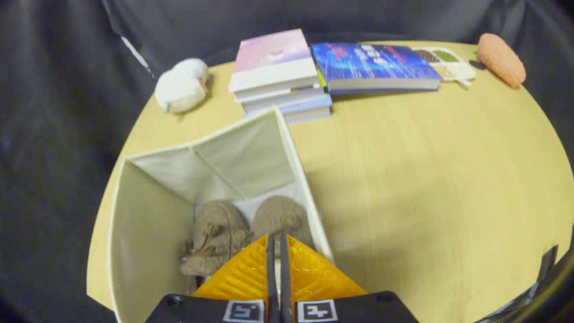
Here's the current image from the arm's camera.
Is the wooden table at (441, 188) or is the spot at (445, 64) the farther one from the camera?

the spot at (445, 64)

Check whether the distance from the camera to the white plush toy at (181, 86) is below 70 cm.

yep

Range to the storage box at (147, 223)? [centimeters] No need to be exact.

22 cm

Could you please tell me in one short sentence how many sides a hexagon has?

A hexagon has six sides.

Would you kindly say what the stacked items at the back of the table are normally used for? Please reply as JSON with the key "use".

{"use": "reading"}

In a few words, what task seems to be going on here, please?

Placing or picking up shoes

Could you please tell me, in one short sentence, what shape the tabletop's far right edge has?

The tabletop's far right edge is rounded.

